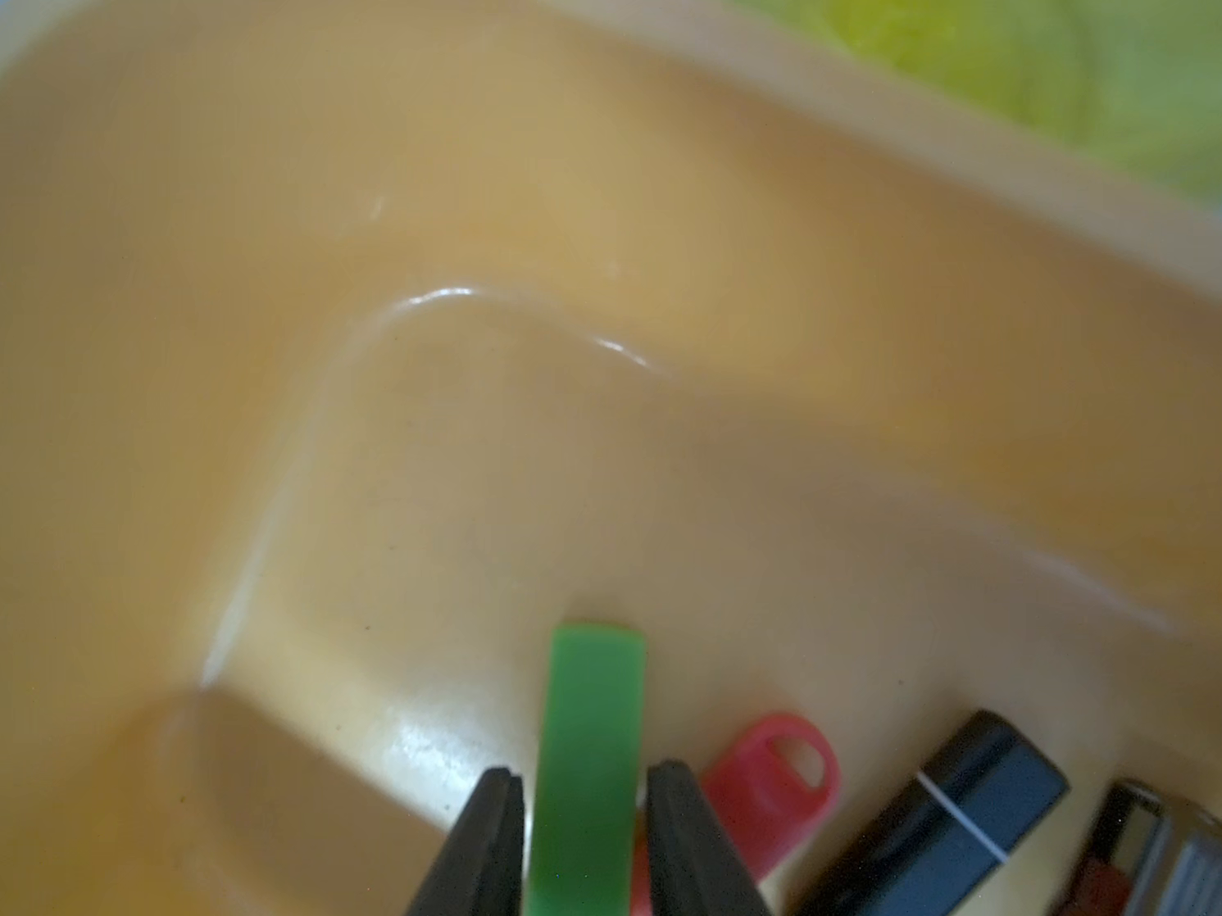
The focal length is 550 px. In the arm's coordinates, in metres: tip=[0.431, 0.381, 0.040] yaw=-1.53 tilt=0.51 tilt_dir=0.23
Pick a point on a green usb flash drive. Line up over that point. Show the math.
Green usb flash drive: at (586, 766)
Where the gripper would land: (584, 797)
Offset right in the picture ~ 0.000 m
Offset up in the picture ~ 0.006 m
Picture right, in the arm's axes = (cos(yaw), sin(yaw)) = (cos(-1.53), sin(-1.53)) = (0.041, -0.999)
Picture up, in the arm's axes = (-sin(yaw), cos(yaw)) = (0.999, 0.041)
Move = offset right * picture right + offset up * picture up = 0.000 * (0.041, -0.999) + 0.006 * (0.999, 0.041) = (0.006, 0.000) m
Goal = tip + move = (0.431, 0.381) + (0.006, 0.000) = (0.437, 0.381) m
Distance to move = sqrt(0.006**2 + 0.000**2) = 0.006 m
Lined up already (within 0.02 m)? 0.006 < 0.02, so yes
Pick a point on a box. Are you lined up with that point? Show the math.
Box: at (59, 256)
Where the gripper would land: (584, 797)
Offset right in the picture ~ -0.070 m
Offset up in the picture ~ 0.078 m
Picture right, in the arm's axes = (cos(yaw), sin(yaw)) = (cos(-1.53), sin(-1.53)) = (0.041, -0.999)
Picture up, in the arm's axes = (-sin(yaw), cos(yaw)) = (0.999, 0.041)
Move = offset right * picture right + offset up * picture up = -0.070 * (0.041, -0.999) + 0.078 * (0.999, 0.041) = (0.075, 0.073) m
Goal = tip + move = (0.431, 0.381) + (0.075, 0.073) = (0.506, 0.454) m
Distance to move = sqrt(0.075**2 + 0.073**2) = 0.105 m
Lined up (within 0.02 m)? 0.105 >= 0.02, so no
